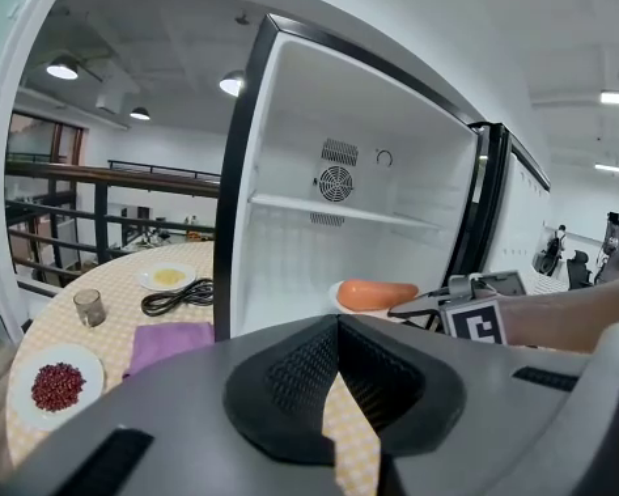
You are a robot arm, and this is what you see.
Prompt: How far does the camera sit from the spot at pixel (463, 210)? (in millimeters)
Response: 274 mm

Prompt: How far does the camera sit from the carrot located at (376, 292)? (in millimeters)
Response: 312 mm

Prompt: How far does the camera sit from the spot at pixel (429, 249)? (in millimeters)
Response: 340 mm

Prompt: How far does the camera sit from the spot at pixel (427, 76)? (in millimeters)
Response: 916 mm

